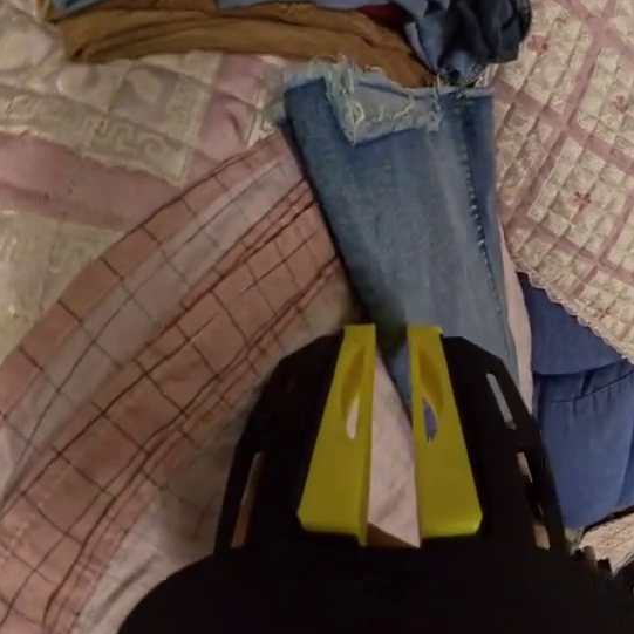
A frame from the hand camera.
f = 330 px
estimated depth of the point at <556, 212>: 50 centimetres.
depth of the point at <622, 236>: 46 centimetres.
the point at <611, 516> to the point at <232, 181> dist: 239 centimetres.
